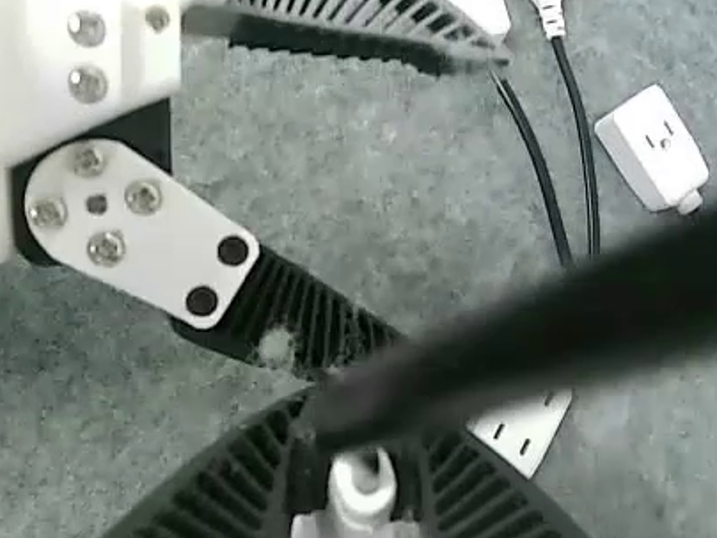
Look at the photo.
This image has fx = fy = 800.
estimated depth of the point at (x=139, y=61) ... 13 cm
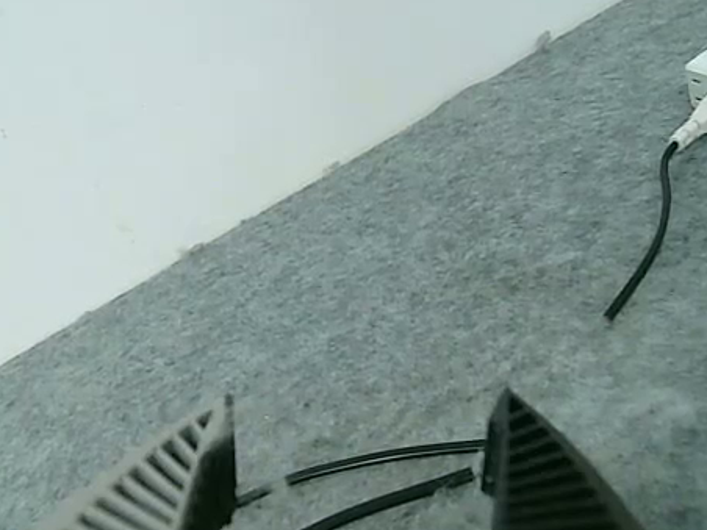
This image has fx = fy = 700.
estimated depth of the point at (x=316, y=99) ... 49 cm
